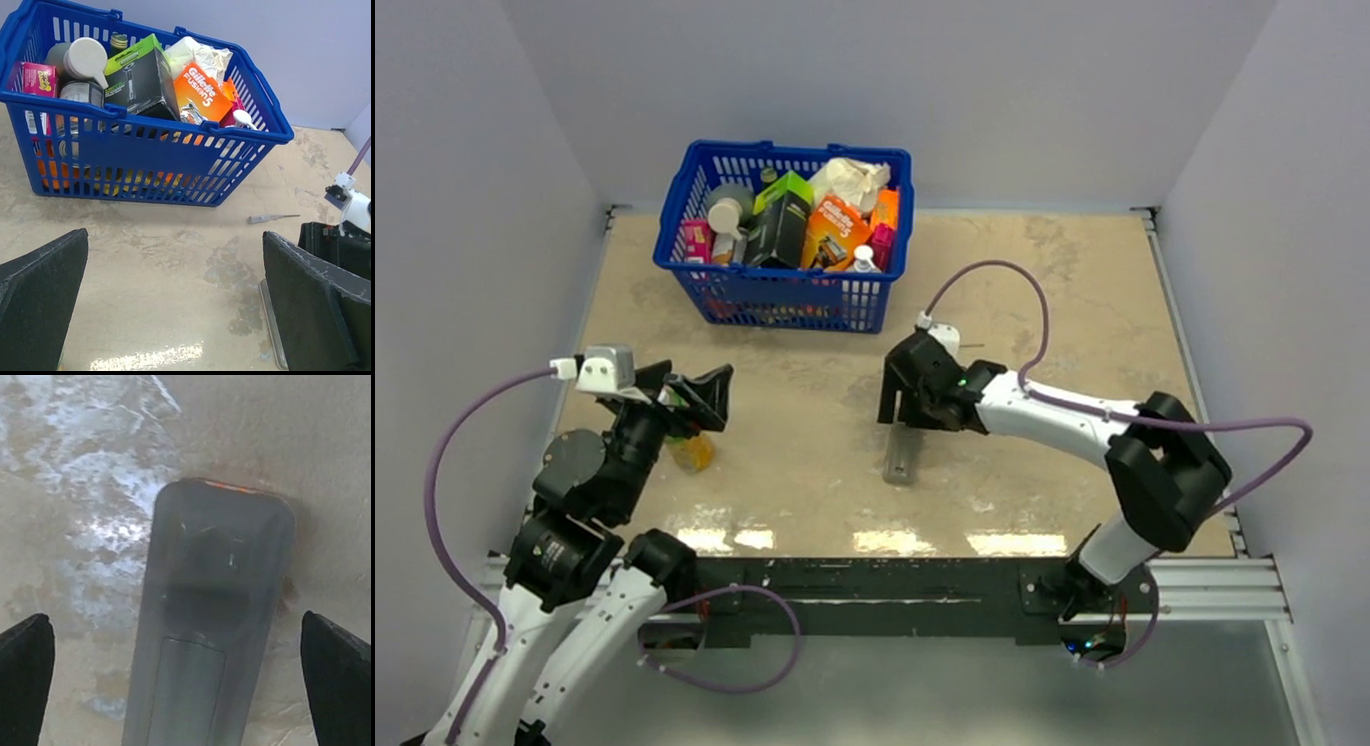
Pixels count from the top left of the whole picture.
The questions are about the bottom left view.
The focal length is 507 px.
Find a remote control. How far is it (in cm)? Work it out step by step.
Pixel: (203, 635)
Endpoints: (138, 626), (264, 651)
Apparent size = √((264 - 138)² + (651 - 626)²) = 128 px
Physical size ≈ 4.8 cm
Depth = focal length · physical size / apparent size = 507 · 4.8 / 128 = 19.0 cm
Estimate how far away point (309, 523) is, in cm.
18.0
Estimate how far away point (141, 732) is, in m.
0.205
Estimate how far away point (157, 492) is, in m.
0.191
